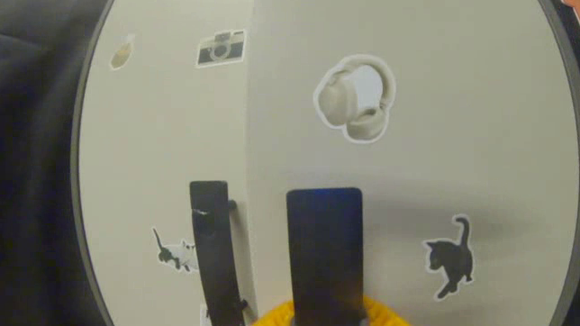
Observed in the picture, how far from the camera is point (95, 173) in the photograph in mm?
280

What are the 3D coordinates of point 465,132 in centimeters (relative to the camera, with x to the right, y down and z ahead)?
(11.4, -2.4, 16.4)

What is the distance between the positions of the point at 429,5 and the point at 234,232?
25.6cm

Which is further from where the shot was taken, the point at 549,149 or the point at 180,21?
the point at 180,21

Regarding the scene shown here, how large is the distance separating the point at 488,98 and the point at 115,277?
41.4 centimetres

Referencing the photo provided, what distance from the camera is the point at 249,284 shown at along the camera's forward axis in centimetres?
22.7

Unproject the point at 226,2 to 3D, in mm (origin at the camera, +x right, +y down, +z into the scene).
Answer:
(-70, -182, 245)

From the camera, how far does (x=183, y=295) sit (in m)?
0.246

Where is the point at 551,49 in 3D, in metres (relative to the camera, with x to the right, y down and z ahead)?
(0.213, -0.118, 0.149)

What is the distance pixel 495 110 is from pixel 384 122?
85 mm

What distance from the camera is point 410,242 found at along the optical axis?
16.5cm

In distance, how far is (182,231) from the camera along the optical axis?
0.799ft

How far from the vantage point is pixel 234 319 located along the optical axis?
0.198m

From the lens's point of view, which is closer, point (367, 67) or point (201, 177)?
point (367, 67)

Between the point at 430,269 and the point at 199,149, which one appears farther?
the point at 199,149

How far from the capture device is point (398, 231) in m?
0.166

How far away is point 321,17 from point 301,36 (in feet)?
0.075

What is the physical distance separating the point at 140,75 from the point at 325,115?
0.216 metres

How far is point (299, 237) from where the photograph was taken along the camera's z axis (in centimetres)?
13.0

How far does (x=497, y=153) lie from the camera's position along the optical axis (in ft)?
0.525

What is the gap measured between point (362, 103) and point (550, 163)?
0.156 m
